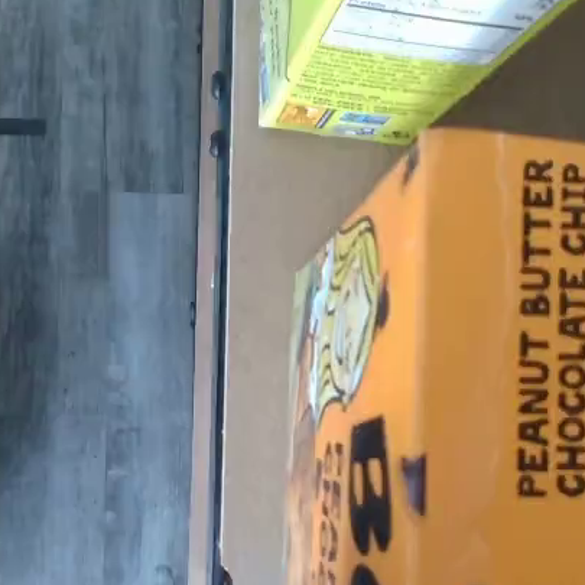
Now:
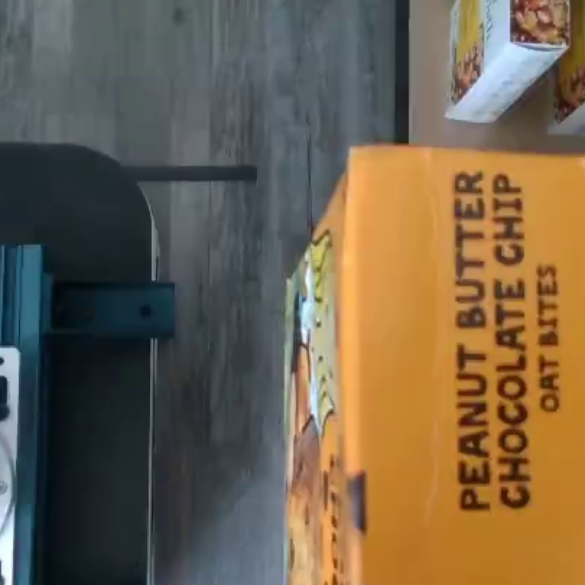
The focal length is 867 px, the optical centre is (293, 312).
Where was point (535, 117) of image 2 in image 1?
hidden
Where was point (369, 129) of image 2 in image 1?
[171, 80]
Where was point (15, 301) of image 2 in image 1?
out of view
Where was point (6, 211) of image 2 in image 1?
out of view
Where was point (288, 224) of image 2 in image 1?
[80, 182]
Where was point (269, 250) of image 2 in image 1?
[58, 210]
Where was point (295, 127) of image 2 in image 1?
[90, 78]
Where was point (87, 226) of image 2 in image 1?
out of view
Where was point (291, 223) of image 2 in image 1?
[83, 181]
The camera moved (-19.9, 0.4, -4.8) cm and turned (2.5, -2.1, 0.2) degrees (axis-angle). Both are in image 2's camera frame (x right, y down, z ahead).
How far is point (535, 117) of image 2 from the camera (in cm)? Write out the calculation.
Same point in image 1: hidden, so can't triangulate
Depth by eye ≈ 100.6 cm
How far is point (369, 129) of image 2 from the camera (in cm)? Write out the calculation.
Same point in image 1: (171, 80)
Lens distortion: small
With the camera's turn undone = (171, 80) rotated by (-2.5, 2.1, -0.2) degrees = (204, 121)
Parallax in x = 204 − 369 = -165 px
Pixels from centre = 204 − 293 = -89 px
Depth = (focal length × move right − pixels from centre × move ahead) / parallax = (867 × (-19.9) − (-89) × (-4.8)) / (-165) = (-17253.3 − 427.2) / (-165) = -17680.5 / (-165) = 107.2 cm
